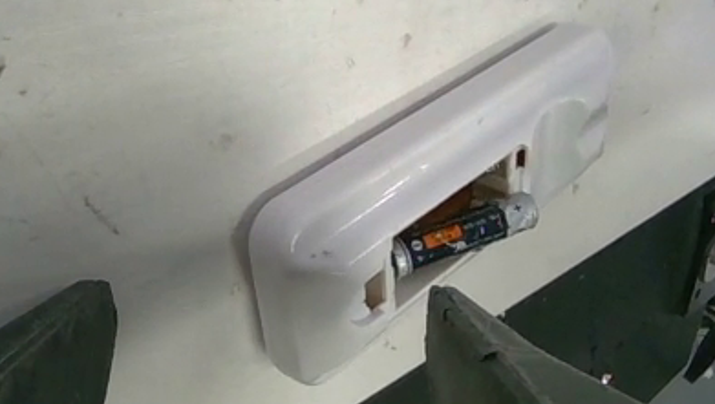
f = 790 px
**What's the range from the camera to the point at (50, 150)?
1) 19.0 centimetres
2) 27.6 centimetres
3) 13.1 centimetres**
3

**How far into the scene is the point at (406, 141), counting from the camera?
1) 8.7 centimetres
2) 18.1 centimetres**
2

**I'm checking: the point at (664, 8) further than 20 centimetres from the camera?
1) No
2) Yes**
2

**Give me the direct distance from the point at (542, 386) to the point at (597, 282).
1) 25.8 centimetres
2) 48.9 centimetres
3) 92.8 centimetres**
1

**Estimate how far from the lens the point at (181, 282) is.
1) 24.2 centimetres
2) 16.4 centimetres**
2

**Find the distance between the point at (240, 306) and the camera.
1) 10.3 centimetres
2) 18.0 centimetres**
2

